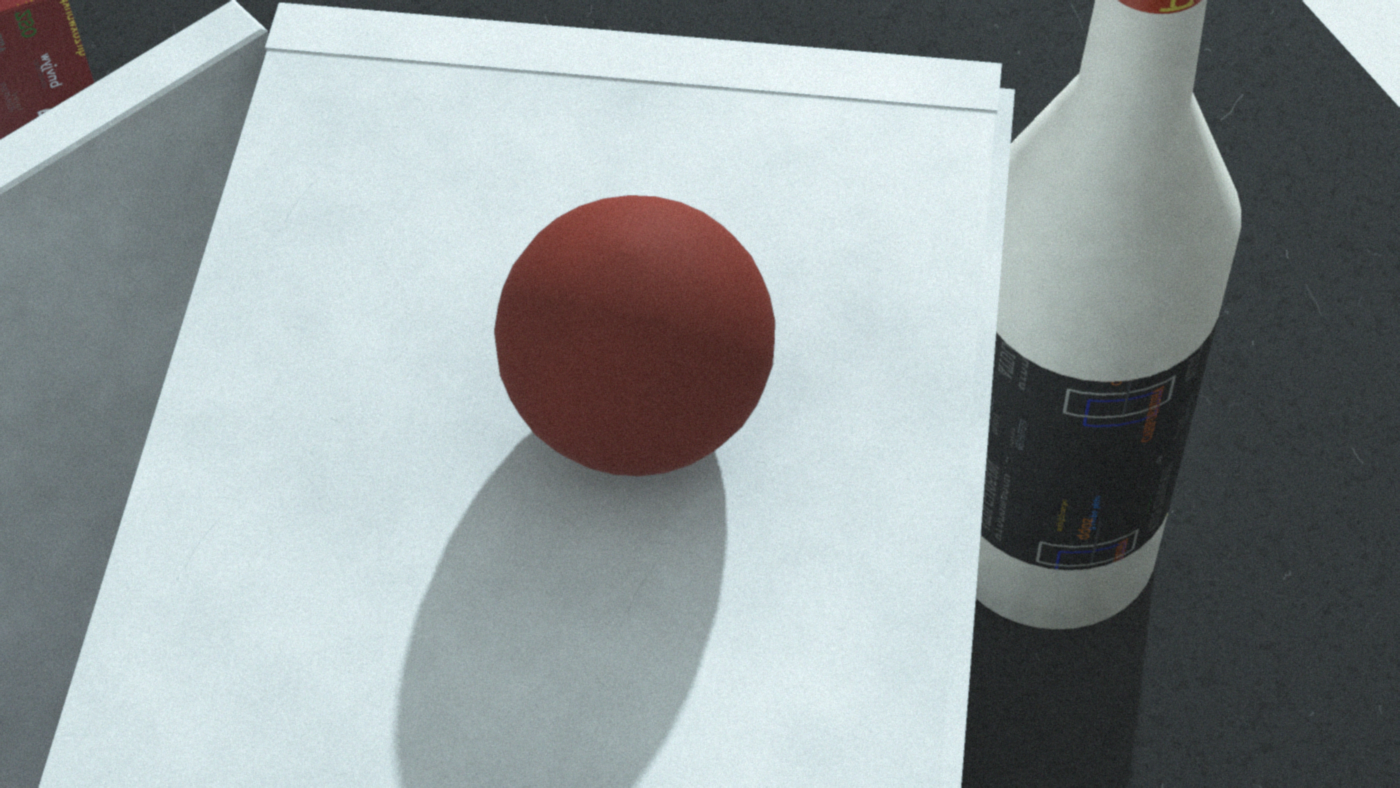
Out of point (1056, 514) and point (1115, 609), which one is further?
point (1115, 609)

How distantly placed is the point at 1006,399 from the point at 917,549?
0.277m

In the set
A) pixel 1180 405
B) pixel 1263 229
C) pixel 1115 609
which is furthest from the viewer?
pixel 1263 229

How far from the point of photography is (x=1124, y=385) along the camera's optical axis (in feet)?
2.457

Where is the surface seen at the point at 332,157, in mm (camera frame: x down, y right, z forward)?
(-54, -84, 568)

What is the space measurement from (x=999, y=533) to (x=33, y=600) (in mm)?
325

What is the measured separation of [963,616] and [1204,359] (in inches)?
11.70

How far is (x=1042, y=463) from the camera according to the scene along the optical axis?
0.789 metres

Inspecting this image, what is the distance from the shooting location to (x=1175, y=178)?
699 mm

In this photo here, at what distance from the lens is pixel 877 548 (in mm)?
505

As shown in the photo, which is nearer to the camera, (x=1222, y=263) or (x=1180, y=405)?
(x=1222, y=263)

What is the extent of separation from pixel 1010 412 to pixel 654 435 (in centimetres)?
31.5

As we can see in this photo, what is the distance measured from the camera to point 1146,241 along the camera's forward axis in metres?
0.706

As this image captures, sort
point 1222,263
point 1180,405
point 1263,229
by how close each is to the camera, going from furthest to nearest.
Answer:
point 1263,229, point 1180,405, point 1222,263

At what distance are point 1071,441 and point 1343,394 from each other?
19.5cm

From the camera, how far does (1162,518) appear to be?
33.15 inches

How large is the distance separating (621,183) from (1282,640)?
399mm

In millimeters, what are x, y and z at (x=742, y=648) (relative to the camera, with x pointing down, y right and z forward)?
(50, 8, 493)

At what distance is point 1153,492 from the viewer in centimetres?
81.3

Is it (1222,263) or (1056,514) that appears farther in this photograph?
(1056,514)

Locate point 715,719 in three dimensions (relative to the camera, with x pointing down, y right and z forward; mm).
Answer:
(63, 3, 484)

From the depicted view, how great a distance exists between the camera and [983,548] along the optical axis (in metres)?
0.850

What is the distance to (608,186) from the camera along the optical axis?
56.1cm
